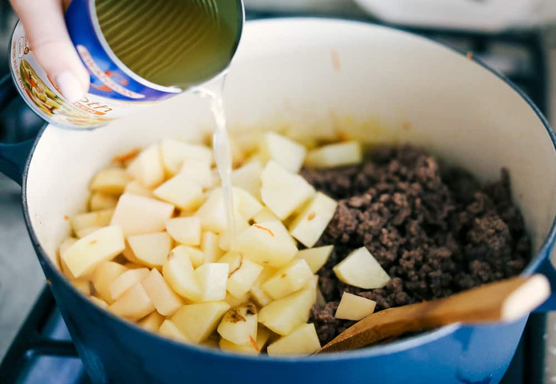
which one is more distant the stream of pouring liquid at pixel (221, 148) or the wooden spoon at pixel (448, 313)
the stream of pouring liquid
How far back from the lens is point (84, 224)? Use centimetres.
45.3 centimetres
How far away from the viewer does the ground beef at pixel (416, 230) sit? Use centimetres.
44.7 centimetres
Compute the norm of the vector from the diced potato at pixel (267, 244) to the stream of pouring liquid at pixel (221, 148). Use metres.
0.057 metres
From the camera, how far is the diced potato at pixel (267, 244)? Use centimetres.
42.2 centimetres
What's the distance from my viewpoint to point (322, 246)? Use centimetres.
45.4 centimetres
